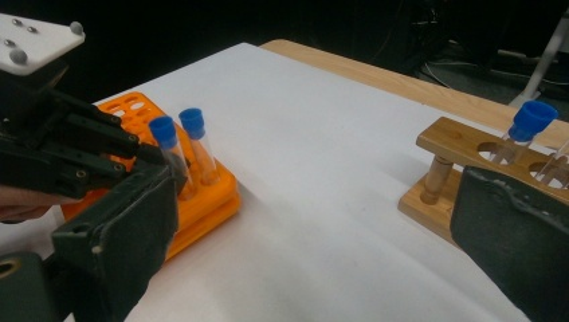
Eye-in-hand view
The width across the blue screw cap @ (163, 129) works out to 15 millimeters.
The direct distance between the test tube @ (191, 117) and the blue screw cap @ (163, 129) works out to 21 millimeters.
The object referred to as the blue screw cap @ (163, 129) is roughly 25 millimeters long.
